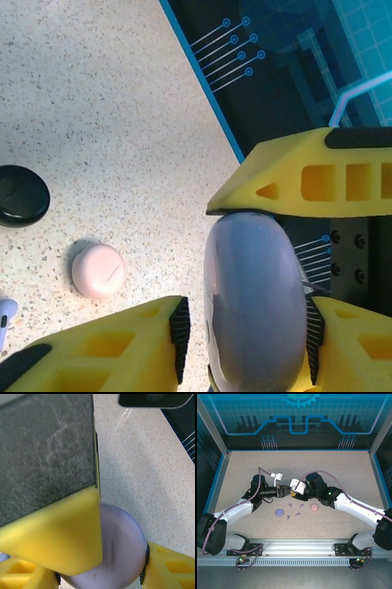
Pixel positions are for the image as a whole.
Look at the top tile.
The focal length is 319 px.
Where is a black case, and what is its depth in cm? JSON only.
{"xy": [14, 194], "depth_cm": 23.4}
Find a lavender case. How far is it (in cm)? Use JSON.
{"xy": [254, 314], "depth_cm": 6.7}
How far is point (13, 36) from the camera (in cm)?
30.5
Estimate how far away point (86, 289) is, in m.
0.265
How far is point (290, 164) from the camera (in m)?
0.088
